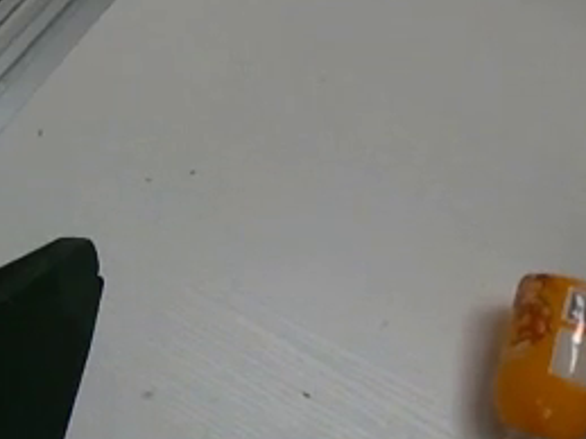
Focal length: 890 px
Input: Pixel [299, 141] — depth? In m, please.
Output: 0.581 m
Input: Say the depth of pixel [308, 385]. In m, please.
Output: 0.511 m
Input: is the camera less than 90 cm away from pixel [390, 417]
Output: yes
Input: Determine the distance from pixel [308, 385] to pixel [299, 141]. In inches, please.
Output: 6.3 in
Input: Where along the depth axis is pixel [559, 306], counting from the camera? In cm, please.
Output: 49.4 cm
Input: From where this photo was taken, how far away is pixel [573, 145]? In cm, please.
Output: 63.3 cm
